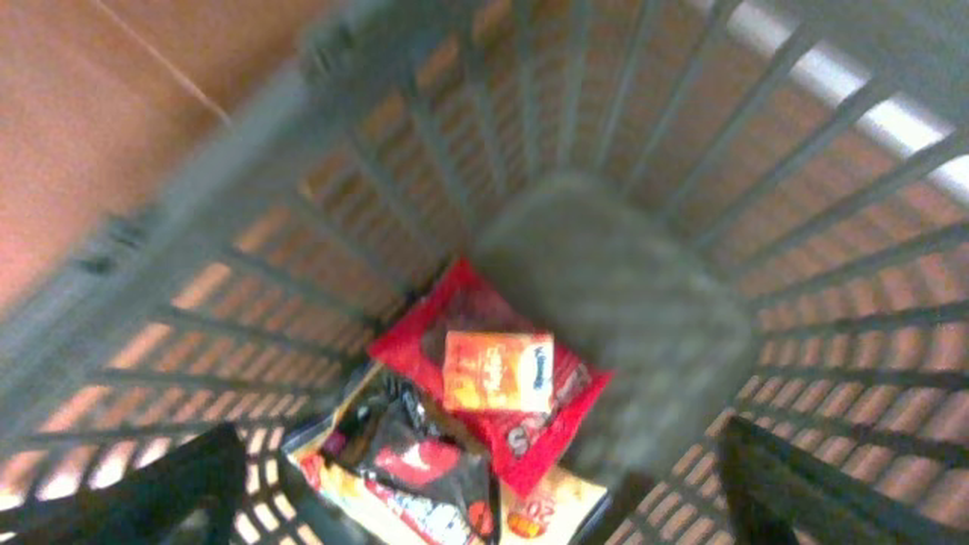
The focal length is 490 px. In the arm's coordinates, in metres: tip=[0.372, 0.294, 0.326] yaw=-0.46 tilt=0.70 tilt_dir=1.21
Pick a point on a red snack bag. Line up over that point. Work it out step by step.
Red snack bag: pixel (526, 438)
Going straight down, the gripper lands at: (514, 410)
Error right in the picture ~ 0.008 m
Error up in the picture ~ -0.020 m
Picture right, in the arm's axes = (cos(yaw), sin(yaw)) = (cos(-0.46), sin(-0.46)) = (0.896, -0.444)
Picture up, in the arm's axes = (-sin(yaw), cos(yaw)) = (0.444, 0.896)
Move = error right * picture right + error up * picture up = 0.008 * (0.896, -0.444) + (-0.020) * (0.444, 0.896) = (-0.002, -0.021) m
New position = tip + move = (0.372, 0.294) + (-0.002, -0.021) = (0.370, 0.273) m
Distance to move = sqrt((-0.002)**2 + (-0.021)**2) = 0.021 m
Lined up before moving (within 0.02 m)? 0.021 >= 0.02, so no
